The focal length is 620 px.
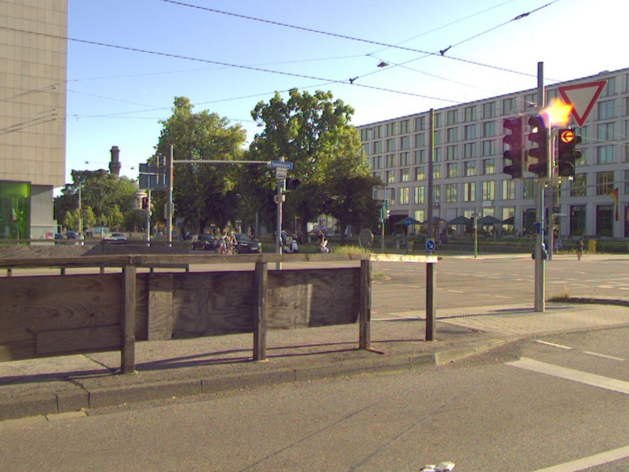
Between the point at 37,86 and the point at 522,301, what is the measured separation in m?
33.5

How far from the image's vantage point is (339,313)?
719 cm

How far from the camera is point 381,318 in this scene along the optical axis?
392 inches

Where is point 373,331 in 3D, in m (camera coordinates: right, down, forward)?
(0.77, 1.22, 8.52)

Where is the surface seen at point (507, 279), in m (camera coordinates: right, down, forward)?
(5.61, 1.23, 19.06)

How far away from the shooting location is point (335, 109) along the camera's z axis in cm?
6870

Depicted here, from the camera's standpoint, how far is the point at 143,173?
34.0 metres

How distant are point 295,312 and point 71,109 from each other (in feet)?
110

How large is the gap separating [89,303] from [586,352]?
5.96 meters

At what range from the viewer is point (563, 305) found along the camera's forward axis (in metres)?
11.9

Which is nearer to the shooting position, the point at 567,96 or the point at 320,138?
the point at 567,96

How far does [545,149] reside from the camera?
39.8 ft

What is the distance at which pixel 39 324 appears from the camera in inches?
205

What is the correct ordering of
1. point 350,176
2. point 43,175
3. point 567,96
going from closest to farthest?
point 567,96 → point 43,175 → point 350,176

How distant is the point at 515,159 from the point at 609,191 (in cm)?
7764

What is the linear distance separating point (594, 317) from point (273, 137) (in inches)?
2376

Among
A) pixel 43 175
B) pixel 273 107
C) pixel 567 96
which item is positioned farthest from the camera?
pixel 273 107

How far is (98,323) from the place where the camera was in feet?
17.9

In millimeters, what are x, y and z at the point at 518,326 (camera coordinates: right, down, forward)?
(3013, 1295, 9687)

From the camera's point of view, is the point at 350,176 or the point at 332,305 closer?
the point at 332,305

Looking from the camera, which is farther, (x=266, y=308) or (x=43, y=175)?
(x=43, y=175)

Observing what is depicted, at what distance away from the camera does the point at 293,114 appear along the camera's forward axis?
63.9 meters

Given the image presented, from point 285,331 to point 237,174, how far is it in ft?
208
